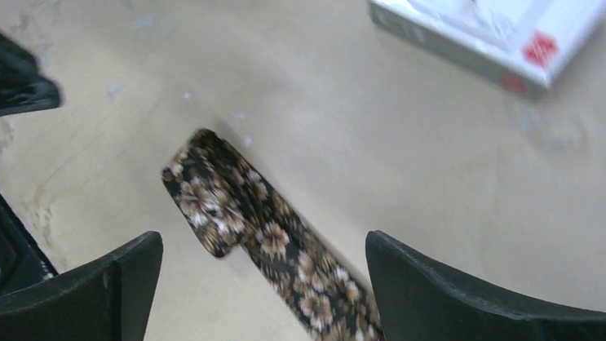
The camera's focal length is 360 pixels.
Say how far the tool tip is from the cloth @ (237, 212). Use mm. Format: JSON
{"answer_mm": 89}

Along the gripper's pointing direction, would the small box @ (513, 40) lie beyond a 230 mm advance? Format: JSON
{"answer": false}

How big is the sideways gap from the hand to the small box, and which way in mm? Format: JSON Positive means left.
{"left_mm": -133}

